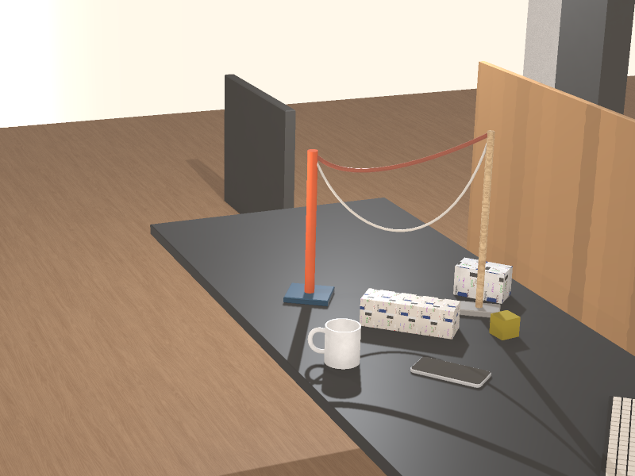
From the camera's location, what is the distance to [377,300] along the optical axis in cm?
303.5

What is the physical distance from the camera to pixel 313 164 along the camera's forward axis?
3.10 metres

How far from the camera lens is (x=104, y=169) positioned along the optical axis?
6.43 meters

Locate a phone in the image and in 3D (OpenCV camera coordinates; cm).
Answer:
[451,372], at (28.0, 28.1, 282.1)

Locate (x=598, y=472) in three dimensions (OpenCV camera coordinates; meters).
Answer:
(0.512, 0.426, 2.451)

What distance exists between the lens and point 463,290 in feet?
10.64

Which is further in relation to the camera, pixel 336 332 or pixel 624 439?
pixel 336 332

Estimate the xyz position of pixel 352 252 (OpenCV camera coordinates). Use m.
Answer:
(0.090, 0.038, 3.522)

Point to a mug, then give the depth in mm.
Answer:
[340,343], 2823 mm

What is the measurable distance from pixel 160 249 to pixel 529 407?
9.558 ft

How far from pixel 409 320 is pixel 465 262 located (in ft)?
1.00

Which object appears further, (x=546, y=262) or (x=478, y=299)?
(x=546, y=262)

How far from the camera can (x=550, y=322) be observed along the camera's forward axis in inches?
122.44

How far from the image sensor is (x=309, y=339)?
2868 mm

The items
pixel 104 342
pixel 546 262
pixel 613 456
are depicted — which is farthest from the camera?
pixel 104 342

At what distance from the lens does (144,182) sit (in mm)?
6249

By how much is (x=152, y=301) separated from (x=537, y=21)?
2.38 m

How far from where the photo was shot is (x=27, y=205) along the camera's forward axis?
587.7 centimetres

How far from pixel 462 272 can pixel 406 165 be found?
33.1cm
